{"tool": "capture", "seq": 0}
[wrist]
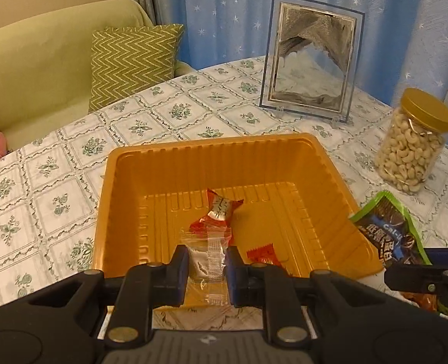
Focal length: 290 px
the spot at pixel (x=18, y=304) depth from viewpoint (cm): 6.0
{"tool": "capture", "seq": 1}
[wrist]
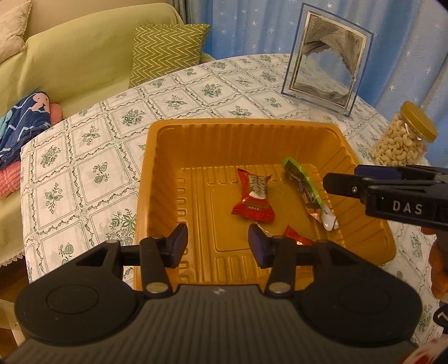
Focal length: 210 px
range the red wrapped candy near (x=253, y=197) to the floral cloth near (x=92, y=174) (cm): 23.0
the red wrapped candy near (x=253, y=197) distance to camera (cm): 23.2
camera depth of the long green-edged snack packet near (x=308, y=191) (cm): 24.9
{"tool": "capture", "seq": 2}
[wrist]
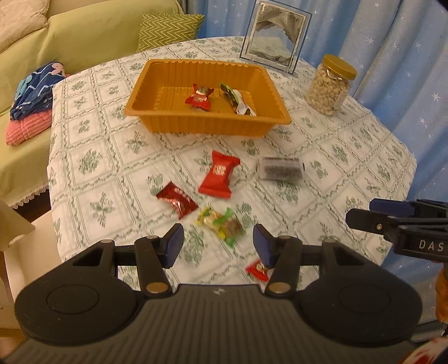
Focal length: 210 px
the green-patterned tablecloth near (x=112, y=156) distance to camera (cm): 31.4
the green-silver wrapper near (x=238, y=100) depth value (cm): 40.4
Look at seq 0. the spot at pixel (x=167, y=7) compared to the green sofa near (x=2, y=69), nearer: green sofa near (x=2, y=69)
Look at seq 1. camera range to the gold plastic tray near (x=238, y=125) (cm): 25.8
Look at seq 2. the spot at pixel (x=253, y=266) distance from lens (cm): 23.7
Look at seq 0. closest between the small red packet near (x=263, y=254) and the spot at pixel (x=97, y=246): spot at pixel (x=97, y=246)
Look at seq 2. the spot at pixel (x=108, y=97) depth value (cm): 40.5
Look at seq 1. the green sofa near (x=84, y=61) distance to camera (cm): 79.7
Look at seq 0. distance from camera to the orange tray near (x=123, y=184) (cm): 32.9
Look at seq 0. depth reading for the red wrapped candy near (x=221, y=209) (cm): 32.0
